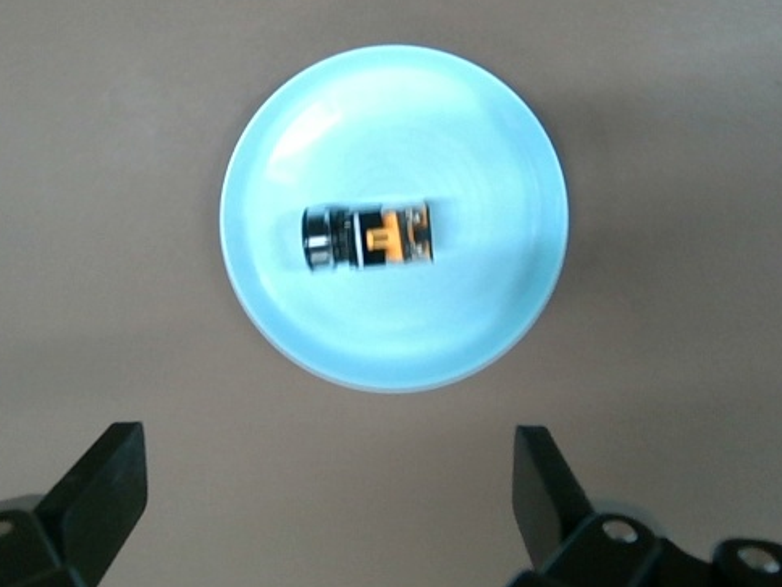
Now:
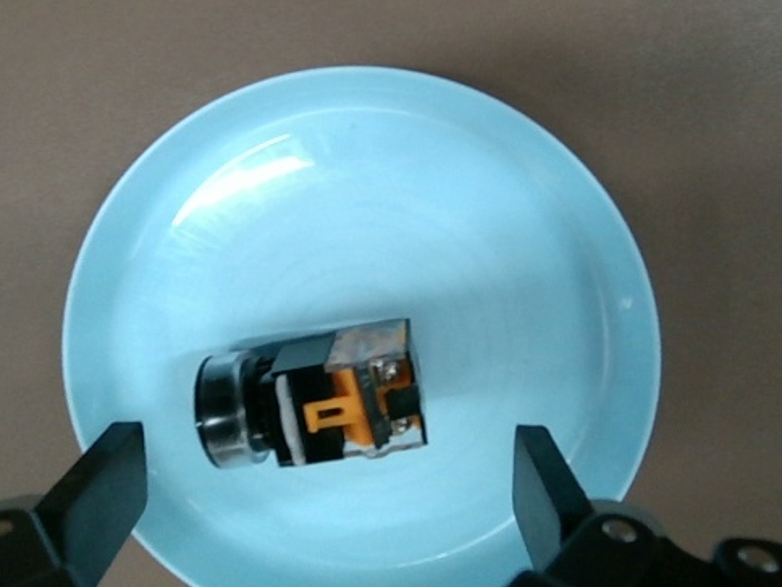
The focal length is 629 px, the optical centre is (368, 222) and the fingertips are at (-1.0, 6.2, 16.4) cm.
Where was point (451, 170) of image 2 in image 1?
[458, 113]
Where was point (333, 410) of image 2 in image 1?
[382, 236]
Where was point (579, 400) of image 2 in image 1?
[520, 251]
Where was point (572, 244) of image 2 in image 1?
[524, 163]
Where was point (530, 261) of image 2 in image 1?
[499, 171]
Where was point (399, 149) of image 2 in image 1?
[429, 98]
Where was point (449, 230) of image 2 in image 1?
[454, 149]
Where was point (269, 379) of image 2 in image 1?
[345, 218]
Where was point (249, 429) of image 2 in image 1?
[333, 247]
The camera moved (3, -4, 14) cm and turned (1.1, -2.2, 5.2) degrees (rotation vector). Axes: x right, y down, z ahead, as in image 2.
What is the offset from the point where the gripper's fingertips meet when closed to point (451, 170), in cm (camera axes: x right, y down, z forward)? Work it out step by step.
Same point in image 1: (458, 113)
Lens distortion: small
With the camera's turn undone = (458, 113) rotated by (-1.1, 2.2, -5.2) degrees = (473, 116)
Shift in y = 116 − 170 = -54 px
Pixels from centre = 116 − 222 = -106 px
Depth = (focal length × move down − pixels from centre × move ahead) / shift = (629 × (-4) − (-106) × 14) / (-54) = (-2516 − (-1484)) / (-54) = -1032 / (-54) = 19.1 cm
Right of the camera = (x − centre x) × depth / focal length = (451 − 368) × 19.1 / 629 = 2.5 cm
Down from the camera = (y − centre y) × depth / focal length = (170 − 222) × 19.1 / 629 = -1.6 cm
From the fingertips = (right, down, depth) − fingertips = (2.5, -1.6, 19.1) − (-1.0, 6.2, 16.4) = (3.5, -7.8, 2.7) cm
Between the fingers? no
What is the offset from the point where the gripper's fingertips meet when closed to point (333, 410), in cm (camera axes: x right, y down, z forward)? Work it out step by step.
Same point in image 1: (382, 236)
Lens distortion: small
With the camera's turn undone = (382, 236) rotated by (-1.1, 2.2, -5.2) degrees = (408, 246)
Shift in y = 246 − 410 = -164 px
Pixels from centre = 246 − 222 = 24 px
Depth = (focal length × move down − pixels from centre × move ahead) / shift = (629 × (-4) − 24 × 14) / (-164) = (-2516 − 336) / (-164) = -2852 / (-164) = 17.4 cm
Right of the camera = (x − centre x) × depth / focal length = (333 − 368) × 17.4 / 629 = -1.0 cm
Down from the camera = (y − centre y) × depth / focal length = (410 − 222) × 17.4 / 629 = 5.2 cm
From the fingertips = (right, down, depth) − fingertips = (-1.0, 5.2, 17.4) − (-1.0, 6.2, 16.4) = (0.0, -1.0, 1.0) cm
Between the fingers? maybe
